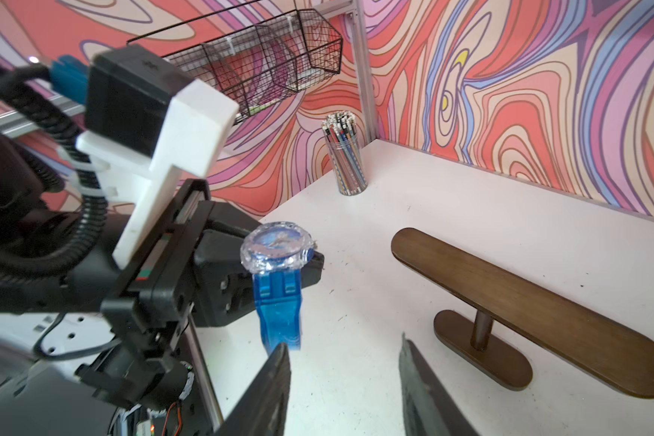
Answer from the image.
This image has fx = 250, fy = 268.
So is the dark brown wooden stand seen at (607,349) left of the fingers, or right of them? Right.
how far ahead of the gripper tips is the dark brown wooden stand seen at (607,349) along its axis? Roughly 3.0 inches.
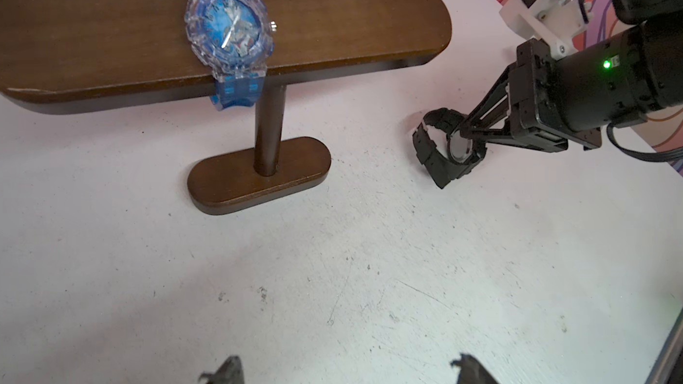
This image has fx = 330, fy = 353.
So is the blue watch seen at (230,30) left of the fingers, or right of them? Left.
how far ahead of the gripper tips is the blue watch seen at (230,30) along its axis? Roughly 4.0 inches.
